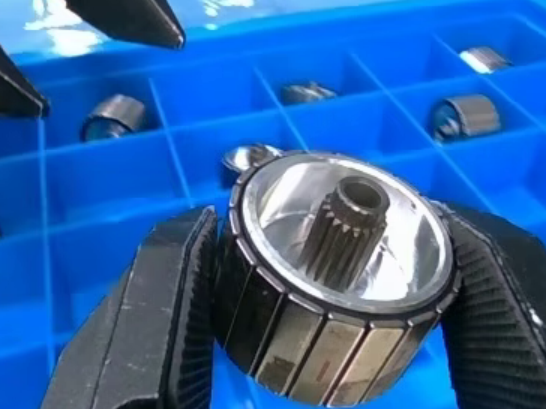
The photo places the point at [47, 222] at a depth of 216 mm.
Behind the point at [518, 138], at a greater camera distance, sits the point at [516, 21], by 73 mm.
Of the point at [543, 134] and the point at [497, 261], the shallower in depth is the point at [497, 261].
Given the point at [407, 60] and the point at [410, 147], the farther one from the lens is the point at [407, 60].
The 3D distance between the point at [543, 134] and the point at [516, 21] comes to 105 mm.
